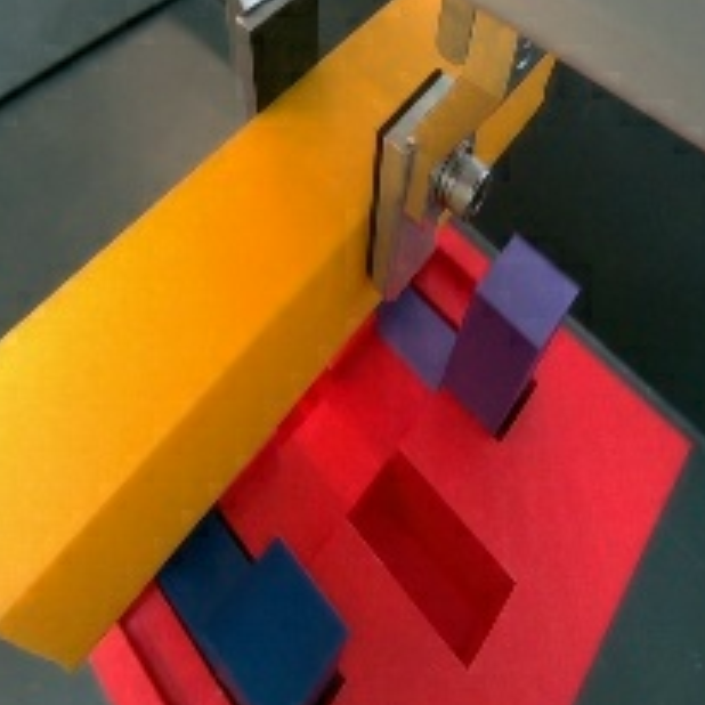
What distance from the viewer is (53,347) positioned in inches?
3.84

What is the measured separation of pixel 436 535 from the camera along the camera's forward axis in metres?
0.250

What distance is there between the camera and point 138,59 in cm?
41.0

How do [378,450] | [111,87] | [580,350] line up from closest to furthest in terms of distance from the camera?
[378,450] → [580,350] → [111,87]

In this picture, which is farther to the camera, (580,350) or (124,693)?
(580,350)

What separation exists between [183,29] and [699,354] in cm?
41.2

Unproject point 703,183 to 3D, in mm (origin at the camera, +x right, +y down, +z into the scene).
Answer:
(169, -62, 268)

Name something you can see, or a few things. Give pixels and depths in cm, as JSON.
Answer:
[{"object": "board", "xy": [583, 532], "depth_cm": 23.3}, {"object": "yellow bar", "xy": [176, 378], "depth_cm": 9.8}]

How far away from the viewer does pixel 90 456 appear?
0.090 meters

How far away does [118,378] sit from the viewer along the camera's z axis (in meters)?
0.096

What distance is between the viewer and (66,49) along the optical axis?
395 millimetres

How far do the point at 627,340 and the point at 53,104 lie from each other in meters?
0.417

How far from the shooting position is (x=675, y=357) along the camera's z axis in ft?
1.033

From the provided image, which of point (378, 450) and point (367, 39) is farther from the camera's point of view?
point (378, 450)

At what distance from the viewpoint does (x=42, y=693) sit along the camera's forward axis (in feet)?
0.754

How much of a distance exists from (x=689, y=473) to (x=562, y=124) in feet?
0.533

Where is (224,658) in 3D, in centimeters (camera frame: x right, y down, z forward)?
(-3.6, 6.3, 14.7)
